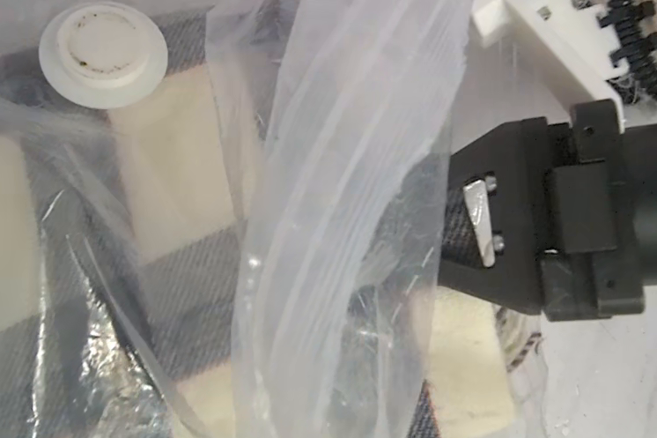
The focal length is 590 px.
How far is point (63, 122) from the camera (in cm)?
33.2
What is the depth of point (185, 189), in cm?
34.0
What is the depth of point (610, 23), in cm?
23.2
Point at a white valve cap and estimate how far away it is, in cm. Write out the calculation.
Location: (99, 48)
Opposite edges: (41, 61), (165, 49)
Span in pixels = sqrt((165 - 41)^2 + (61 - 49)^2) = 125 px
Physical span: about 6.6 cm
Depth = focal length * physical span / span in pixels = 590 * 6.6 / 125 = 31.2 cm
